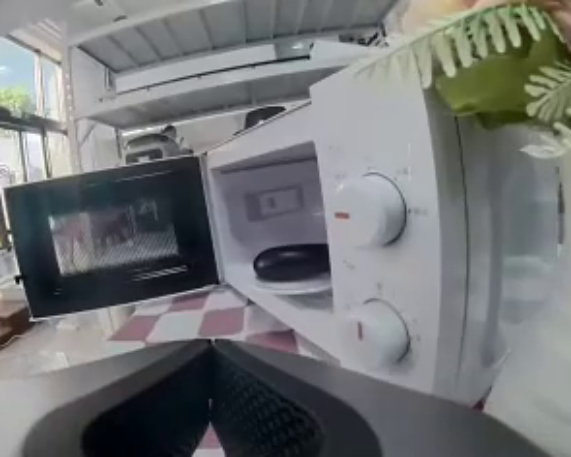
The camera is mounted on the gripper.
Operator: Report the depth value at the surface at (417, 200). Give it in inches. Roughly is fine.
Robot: 5
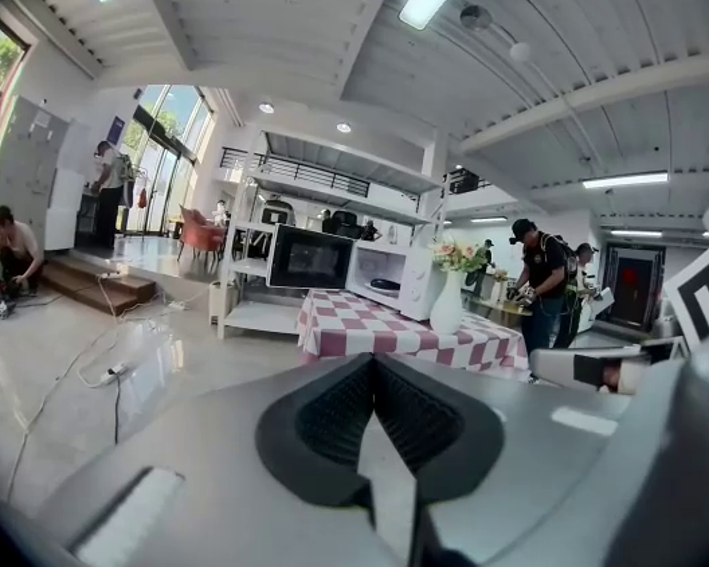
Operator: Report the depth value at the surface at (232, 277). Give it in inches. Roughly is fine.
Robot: 79
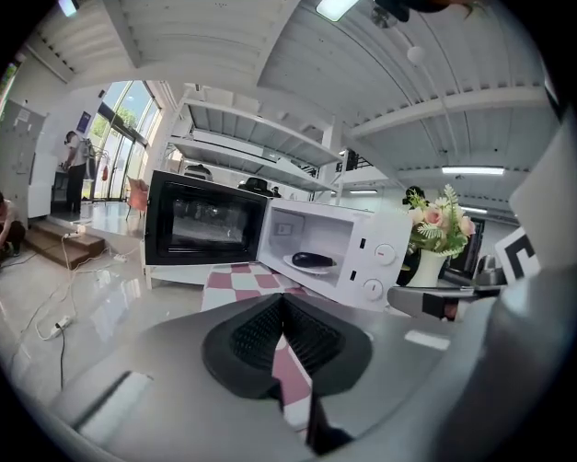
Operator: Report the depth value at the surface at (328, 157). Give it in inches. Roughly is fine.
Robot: 66
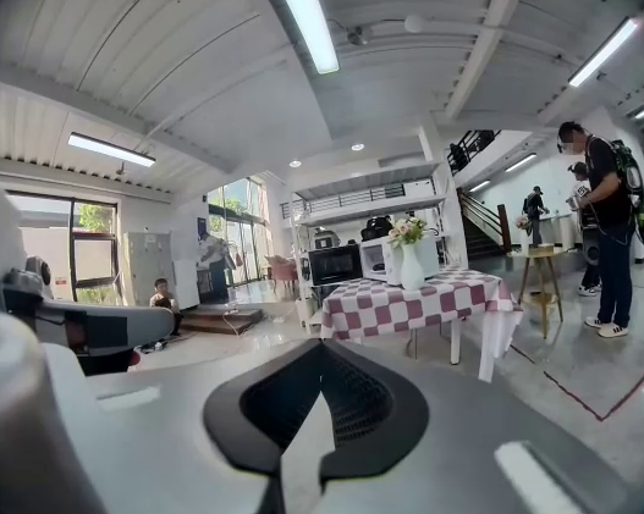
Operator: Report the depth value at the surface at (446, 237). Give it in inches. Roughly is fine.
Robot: 86
